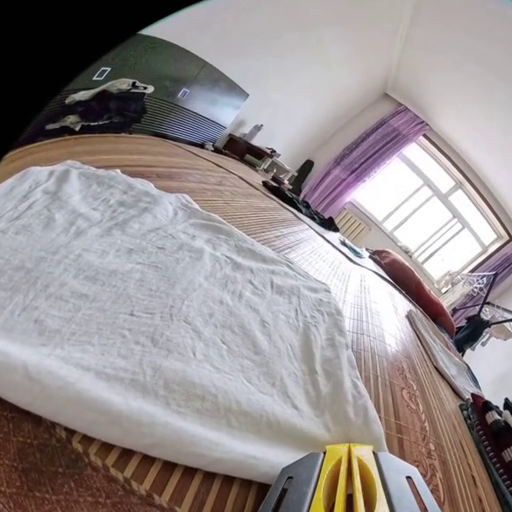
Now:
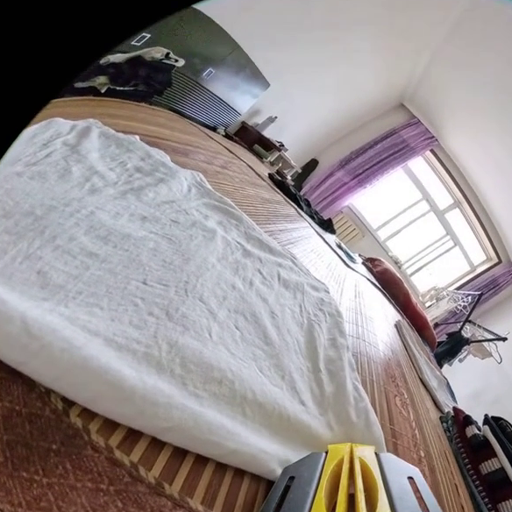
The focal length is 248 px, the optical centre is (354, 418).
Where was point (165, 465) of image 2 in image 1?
[155, 479]
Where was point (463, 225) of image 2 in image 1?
[469, 206]
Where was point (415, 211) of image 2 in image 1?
[418, 198]
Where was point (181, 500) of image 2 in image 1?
[170, 508]
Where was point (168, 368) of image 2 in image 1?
[152, 391]
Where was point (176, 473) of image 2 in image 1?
[166, 485]
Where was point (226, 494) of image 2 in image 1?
[214, 502]
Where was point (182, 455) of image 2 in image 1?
[172, 468]
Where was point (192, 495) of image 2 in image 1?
[180, 504]
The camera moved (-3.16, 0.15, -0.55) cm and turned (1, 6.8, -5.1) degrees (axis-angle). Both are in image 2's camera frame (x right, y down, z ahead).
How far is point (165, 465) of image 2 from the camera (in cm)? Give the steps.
Same point in image 1: (155, 479)
Lens distortion: too large to triangulate
Depth ≈ 10.1 cm
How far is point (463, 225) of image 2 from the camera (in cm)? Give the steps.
Same point in image 1: (469, 206)
Lens distortion: too large to triangulate
Depth ≈ 336.5 cm
